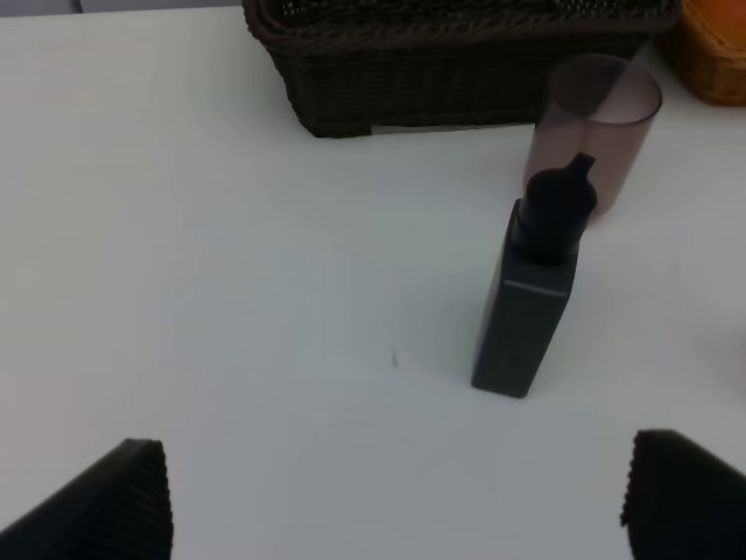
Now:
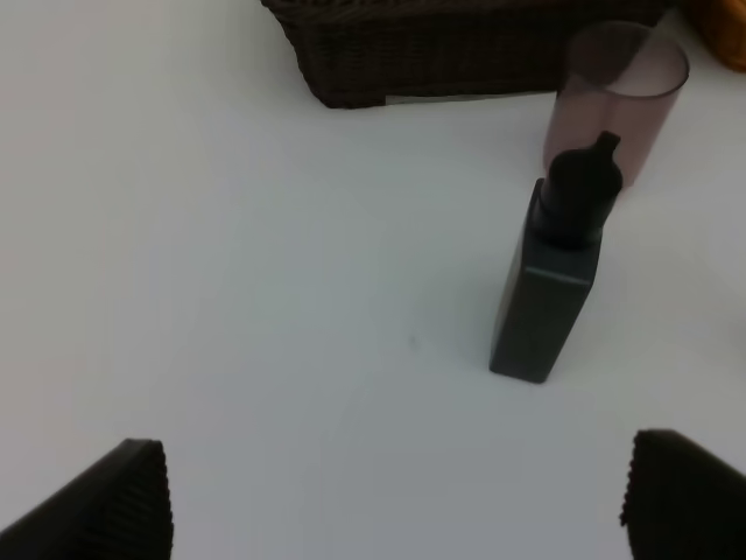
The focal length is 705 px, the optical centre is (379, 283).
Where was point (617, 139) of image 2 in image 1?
[591, 160]
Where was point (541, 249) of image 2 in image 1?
[520, 264]
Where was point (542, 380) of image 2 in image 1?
[523, 395]
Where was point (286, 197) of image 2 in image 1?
[275, 220]
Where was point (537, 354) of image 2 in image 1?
[519, 369]
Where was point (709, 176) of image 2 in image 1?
[684, 202]
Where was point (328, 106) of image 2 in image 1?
[315, 135]
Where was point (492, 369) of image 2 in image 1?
[474, 384]
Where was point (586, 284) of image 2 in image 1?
[564, 295]
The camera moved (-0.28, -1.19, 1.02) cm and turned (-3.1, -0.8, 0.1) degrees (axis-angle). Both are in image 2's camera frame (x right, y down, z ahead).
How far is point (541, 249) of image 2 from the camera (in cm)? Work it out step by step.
In image 1: (520, 264)
Lens distortion: small
With the camera's turn undone = (520, 264) rotated by (3.1, 0.8, -0.1) degrees = (531, 225)
Shift in y = 225 - 249 = -24 px
Pixels from centre = 225 - 283 = -58 px
Depth = (focal length * move down - pixels from centre * move ahead) / shift = (705 * (-1.19) - (-58) * 1.02) / (-24) = (-838.95 - (-59.16)) / (-24) = -779.79 / (-24) = 32.5 cm
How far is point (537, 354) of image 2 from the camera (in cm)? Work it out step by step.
In image 1: (519, 369)
Lens distortion: small
With the camera's turn undone = (519, 369) rotated by (3.1, 0.8, -0.1) degrees = (529, 330)
Shift in y = 330 - 354 = -24 px
Pixels from centre = 330 - 283 = 47 px
Depth = (focal length * move down - pixels from centre * move ahead) / shift = (705 * (-1.19) - 47 * 1.02) / (-24) = (-838.95 - 47.94) / (-24) = -886.89 / (-24) = 37.0 cm
